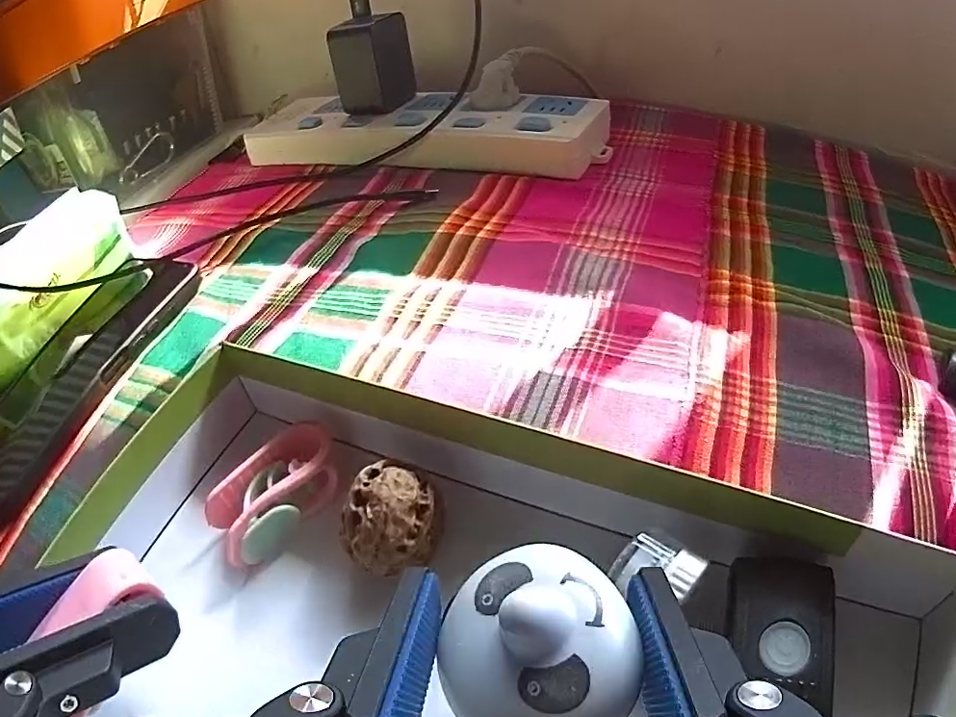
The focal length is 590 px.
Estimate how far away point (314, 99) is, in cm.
38.4
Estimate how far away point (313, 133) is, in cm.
33.8
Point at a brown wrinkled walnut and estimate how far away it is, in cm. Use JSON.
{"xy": [393, 518], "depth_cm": 14.4}
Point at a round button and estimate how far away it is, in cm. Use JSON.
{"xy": [785, 641], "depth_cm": 11.9}
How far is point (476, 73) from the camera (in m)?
0.392
